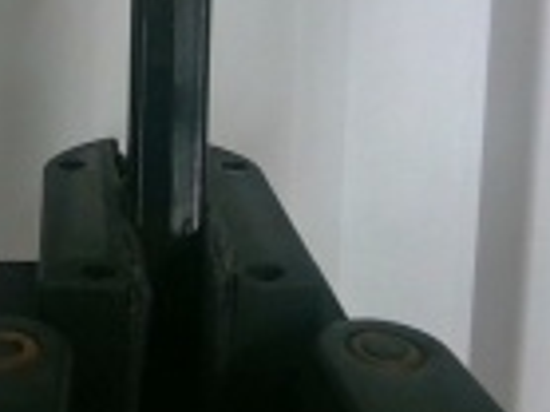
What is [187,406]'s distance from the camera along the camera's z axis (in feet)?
0.290

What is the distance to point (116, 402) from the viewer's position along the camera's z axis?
0.079 metres

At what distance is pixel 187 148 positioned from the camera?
0.089m

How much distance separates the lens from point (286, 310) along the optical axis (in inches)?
3.22

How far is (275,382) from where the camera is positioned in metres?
0.083

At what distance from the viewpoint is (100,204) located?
0.094 metres

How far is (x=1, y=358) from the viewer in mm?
72

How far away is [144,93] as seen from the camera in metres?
0.088

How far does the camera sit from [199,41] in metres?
0.088
